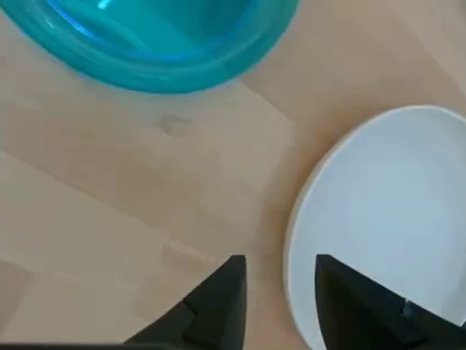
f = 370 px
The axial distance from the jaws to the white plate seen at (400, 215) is 162mm.
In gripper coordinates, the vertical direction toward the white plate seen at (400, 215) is down.
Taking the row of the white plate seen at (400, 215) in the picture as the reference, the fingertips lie below it.
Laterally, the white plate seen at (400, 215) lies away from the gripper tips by 108mm right.
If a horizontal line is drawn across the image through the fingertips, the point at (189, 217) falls above it.
